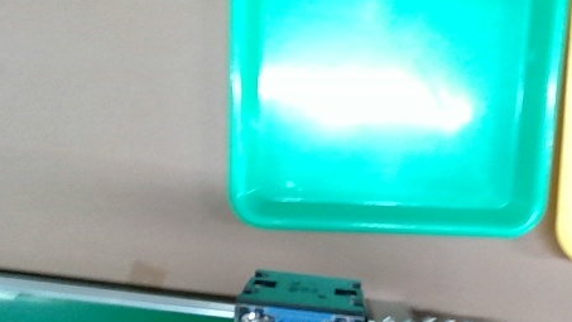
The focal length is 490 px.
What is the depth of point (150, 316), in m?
0.35
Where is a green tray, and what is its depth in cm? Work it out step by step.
Pixel: (399, 52)
Edges: (232, 77), (560, 81)
Size in the image = sqrt((560 - 232)**2 + (81 - 77)**2) = 328 px
True size ~ 25.0 cm
Depth = focal length * true size / size in the image = 490 * 25.0 / 328 = 37.3 cm
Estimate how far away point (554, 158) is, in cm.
39.1
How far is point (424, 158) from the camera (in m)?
0.40
